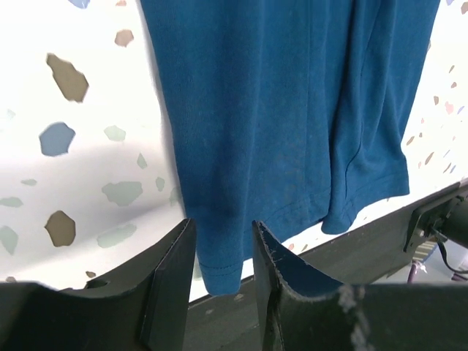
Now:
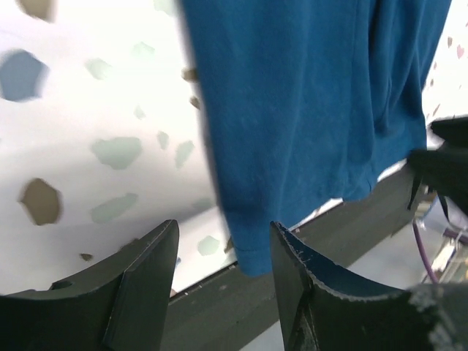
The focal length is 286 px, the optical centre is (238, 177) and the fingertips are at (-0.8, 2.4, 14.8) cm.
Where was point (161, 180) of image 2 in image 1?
[156, 215]
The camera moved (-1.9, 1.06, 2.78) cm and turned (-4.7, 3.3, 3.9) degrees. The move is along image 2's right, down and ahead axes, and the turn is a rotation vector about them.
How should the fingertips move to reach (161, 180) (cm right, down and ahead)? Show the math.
In image 1: (156, 215)
Lens distortion: small
With the camera's turn undone = (156, 215) rotated by (4.7, -3.3, -3.9) degrees = (141, 198)
Parallax in x = 141 - 161 = -20 px
Pixels from centre = 141 - 238 = -97 px
Depth = (focal length * move right - pixels from centre * move ahead) / parallax = (286 * (-1.9) - (-97) * 2.78) / (-20) = (-543.4 - (-269.66)) / (-20) = -273.74 / (-20) = 13.7 cm
Right of the camera = (x - centre x) * depth / focal length = (161 - 238) * 13.7 / 286 = -3.7 cm
Down from the camera = (y - centre y) * depth / focal length = (180 - 177) * 13.7 / 286 = 0.1 cm
From the fingertips = (right, down, depth) - fingertips = (-3.7, 0.1, 13.7) - (-0.8, 2.4, 14.8) = (-2.9, -2.3, -1.1) cm
Between the fingers? no
